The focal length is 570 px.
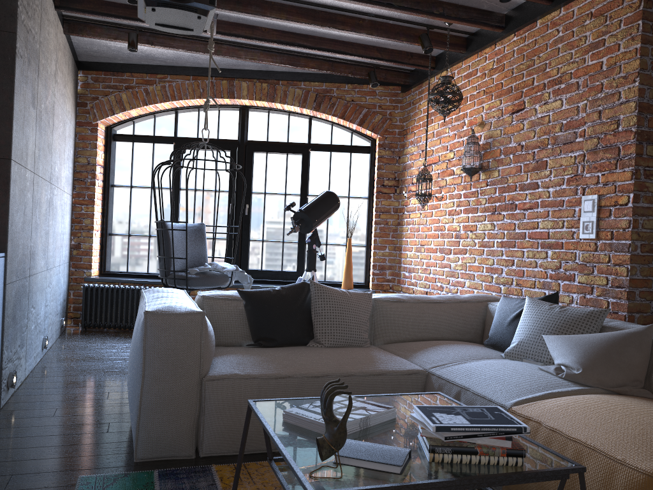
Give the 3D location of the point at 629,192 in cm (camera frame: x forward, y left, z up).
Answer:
(309, -166, 31)

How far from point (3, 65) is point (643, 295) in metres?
3.67

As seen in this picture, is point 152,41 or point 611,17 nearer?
point 611,17

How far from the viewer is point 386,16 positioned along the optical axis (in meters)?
4.31

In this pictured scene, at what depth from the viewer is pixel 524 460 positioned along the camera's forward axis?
1516mm

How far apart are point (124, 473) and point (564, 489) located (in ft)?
5.41

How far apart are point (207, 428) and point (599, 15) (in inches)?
125

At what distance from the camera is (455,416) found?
156 cm

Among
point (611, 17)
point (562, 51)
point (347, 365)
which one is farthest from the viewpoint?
point (562, 51)

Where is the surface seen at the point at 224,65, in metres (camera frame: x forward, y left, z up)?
(5.71, 1.03, 1.85)

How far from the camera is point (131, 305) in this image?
5583 mm

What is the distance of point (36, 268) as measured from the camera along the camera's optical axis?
12.7ft

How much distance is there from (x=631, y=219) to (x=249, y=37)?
317 centimetres

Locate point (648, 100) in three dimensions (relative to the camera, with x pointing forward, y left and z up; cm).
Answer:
(310, -176, 81)

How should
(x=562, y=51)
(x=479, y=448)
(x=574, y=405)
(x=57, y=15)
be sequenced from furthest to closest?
(x=57, y=15)
(x=562, y=51)
(x=574, y=405)
(x=479, y=448)

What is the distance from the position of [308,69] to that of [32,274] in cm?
300

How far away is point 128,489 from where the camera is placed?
2124 millimetres

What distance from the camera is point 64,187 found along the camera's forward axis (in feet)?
16.9

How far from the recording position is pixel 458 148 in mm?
4798

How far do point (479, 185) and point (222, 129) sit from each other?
40.6m

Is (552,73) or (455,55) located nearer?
(552,73)

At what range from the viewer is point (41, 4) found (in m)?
3.66
